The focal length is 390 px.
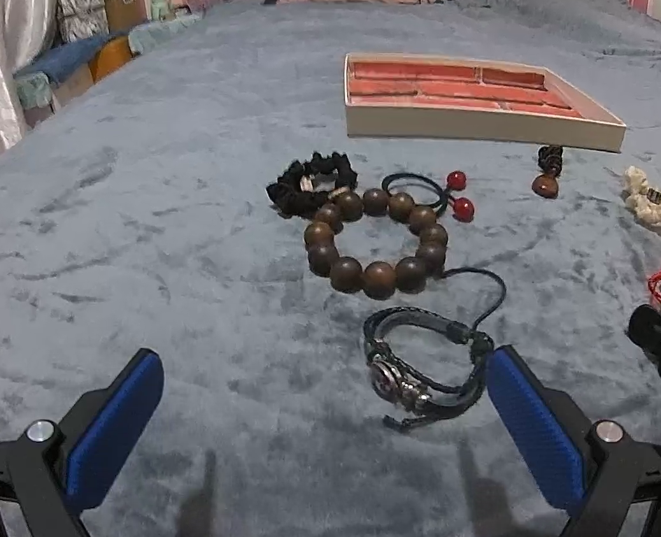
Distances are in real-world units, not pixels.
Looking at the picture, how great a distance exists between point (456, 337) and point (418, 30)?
920 mm

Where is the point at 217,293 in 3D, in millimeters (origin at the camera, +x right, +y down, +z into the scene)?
(-69, 16, 233)

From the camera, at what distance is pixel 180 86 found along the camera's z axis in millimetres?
550

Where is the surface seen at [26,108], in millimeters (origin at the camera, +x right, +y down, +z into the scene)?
(-1319, -656, 1212)

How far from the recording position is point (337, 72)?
0.560m

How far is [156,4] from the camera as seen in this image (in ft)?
5.596

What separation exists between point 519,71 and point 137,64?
2.683ft

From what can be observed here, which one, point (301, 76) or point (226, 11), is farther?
point (226, 11)

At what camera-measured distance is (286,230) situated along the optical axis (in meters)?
0.276

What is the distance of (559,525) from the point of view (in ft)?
0.390

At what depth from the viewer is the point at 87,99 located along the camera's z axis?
0.568 m

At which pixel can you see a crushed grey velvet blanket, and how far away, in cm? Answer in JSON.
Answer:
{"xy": [67, 262], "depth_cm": 25.4}

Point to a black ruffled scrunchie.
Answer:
(312, 185)

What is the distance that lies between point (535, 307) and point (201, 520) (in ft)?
0.686

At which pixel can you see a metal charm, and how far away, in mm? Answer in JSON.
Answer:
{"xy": [386, 380], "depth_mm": 177}

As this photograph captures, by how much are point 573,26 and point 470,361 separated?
1.268 metres

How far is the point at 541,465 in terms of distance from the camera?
7.4cm

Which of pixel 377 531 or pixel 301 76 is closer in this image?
pixel 377 531

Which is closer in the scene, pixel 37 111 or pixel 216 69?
pixel 216 69

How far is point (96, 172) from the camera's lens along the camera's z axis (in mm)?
350
